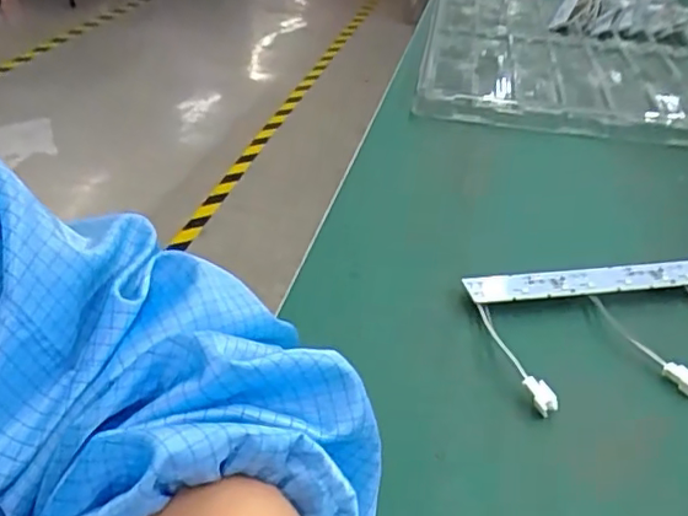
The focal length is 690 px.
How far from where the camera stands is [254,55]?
2.856 m

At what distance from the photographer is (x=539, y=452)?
307 mm

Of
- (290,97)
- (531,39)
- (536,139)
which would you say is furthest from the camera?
(290,97)

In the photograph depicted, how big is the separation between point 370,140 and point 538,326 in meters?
0.320

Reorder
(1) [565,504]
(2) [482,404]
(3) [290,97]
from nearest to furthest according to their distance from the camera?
(1) [565,504], (2) [482,404], (3) [290,97]

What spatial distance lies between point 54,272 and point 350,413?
0.348ft

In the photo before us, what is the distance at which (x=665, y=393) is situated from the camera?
13.60 inches

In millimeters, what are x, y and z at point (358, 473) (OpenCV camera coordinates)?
(5, 77, 246)

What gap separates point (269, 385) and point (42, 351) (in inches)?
2.92

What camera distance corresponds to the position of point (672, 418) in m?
0.333

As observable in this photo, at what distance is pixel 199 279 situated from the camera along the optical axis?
25.0 cm

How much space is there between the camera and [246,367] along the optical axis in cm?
20.7

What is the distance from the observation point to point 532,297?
39.5 centimetres

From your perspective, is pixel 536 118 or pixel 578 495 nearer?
pixel 578 495

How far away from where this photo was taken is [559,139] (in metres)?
0.611

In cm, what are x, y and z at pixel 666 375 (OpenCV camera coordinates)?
(16.6, 6.0, 34.8)

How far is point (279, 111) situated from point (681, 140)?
197.0 centimetres

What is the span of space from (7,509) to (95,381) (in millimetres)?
47

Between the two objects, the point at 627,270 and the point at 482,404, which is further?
the point at 627,270

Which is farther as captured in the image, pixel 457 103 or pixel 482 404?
pixel 457 103

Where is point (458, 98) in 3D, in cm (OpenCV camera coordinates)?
(10.5, -14.5, 63.3)

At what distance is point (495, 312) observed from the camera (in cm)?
38.4

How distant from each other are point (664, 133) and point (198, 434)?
55.0 centimetres
